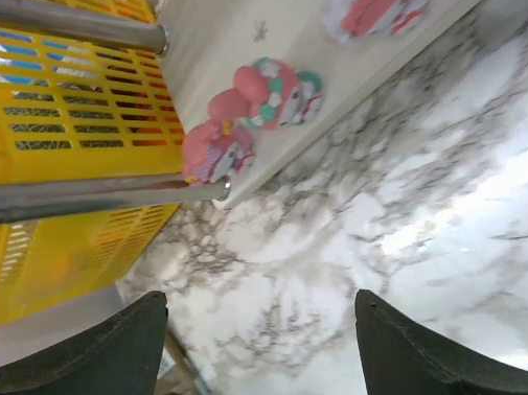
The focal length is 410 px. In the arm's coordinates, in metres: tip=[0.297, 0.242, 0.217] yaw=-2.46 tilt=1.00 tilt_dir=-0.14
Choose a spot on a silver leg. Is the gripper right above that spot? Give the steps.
Silver leg: at (87, 194)
Where the gripper would land: (479, 233)
Error right in the picture ≈ -0.191 m
Error up in the picture ≈ 0.030 m
Picture right, in the arm's axes = (cos(yaw), sin(yaw)) = (cos(-2.46), sin(-2.46)) = (-0.777, -0.630)
Picture up, in the arm's axes = (-sin(yaw), cos(yaw)) = (0.630, -0.777)
Move = error right · picture right + error up · picture up = -0.191 · (-0.777, -0.630) + 0.030 · (0.630, -0.777) = (0.167, 0.097) m
New position = tip + move = (0.297, 0.242) + (0.167, 0.097) = (0.464, 0.339) m
Length of the move = √(0.167² + 0.097²) = 0.193 m
Lined up (within 0.02 m)? 0.193 ≥ 0.02, so no
